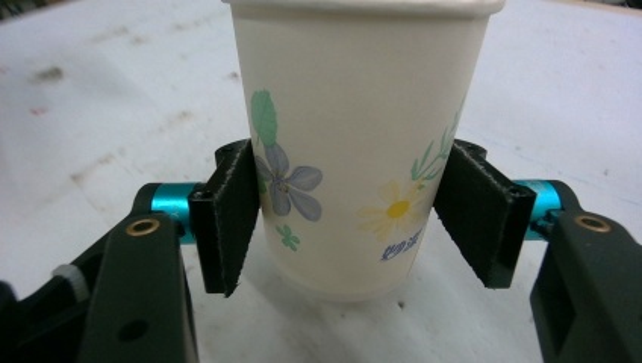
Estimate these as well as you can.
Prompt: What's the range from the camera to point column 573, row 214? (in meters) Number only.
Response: 0.07

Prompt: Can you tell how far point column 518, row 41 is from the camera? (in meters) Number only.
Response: 0.24

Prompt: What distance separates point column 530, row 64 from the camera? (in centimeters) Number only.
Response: 22

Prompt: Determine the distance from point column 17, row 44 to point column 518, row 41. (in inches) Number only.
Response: 17

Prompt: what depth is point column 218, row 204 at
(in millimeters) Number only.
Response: 73

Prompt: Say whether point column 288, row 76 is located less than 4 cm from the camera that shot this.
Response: No.

